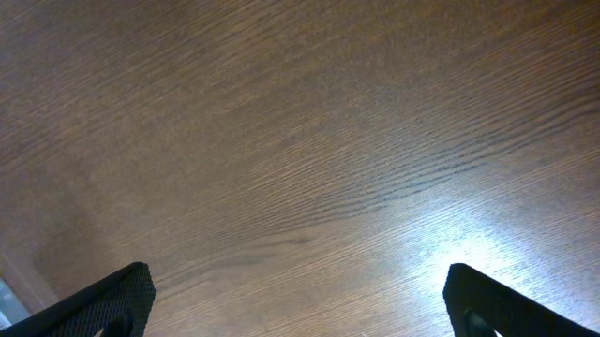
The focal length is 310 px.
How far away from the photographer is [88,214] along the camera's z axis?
0.28 m

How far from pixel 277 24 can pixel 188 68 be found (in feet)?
0.27

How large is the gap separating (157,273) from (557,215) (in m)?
0.37

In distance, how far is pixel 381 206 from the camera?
26.8 cm

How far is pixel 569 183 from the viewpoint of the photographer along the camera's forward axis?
0.838ft

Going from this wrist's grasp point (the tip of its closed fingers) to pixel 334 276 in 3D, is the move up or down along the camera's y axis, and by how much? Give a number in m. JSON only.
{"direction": "down", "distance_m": 0.068}

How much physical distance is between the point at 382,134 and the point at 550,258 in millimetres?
193

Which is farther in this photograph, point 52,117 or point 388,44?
point 52,117

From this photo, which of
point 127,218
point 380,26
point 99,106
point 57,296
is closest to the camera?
point 380,26

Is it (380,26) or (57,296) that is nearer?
(380,26)

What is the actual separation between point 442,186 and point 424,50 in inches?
4.52

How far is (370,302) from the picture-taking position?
289mm

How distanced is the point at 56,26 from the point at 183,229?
7.90 inches

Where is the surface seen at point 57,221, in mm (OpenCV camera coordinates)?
(-229, 52, 287)

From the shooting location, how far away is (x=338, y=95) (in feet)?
0.82

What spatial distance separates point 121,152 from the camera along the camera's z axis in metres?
0.27

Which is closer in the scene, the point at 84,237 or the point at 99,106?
the point at 99,106

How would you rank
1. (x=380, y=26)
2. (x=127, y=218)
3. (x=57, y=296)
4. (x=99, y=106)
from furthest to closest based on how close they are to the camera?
1. (x=57, y=296)
2. (x=127, y=218)
3. (x=99, y=106)
4. (x=380, y=26)

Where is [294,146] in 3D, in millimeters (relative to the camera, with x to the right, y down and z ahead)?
(-2, -18, 260)

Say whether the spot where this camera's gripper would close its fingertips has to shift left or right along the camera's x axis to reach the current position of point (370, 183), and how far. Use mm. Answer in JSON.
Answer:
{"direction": "right", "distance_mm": 64}

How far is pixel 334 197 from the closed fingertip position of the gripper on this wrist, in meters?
0.18

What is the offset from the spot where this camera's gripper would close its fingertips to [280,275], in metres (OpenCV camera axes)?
(-0.015, 0.068, 0.193)

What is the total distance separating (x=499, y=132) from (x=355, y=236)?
14.8cm

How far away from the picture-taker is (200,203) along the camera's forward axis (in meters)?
0.28

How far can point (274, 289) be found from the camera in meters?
0.29

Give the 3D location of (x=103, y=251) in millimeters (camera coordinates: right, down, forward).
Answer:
(-187, 81, 292)

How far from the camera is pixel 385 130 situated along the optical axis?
0.833 feet
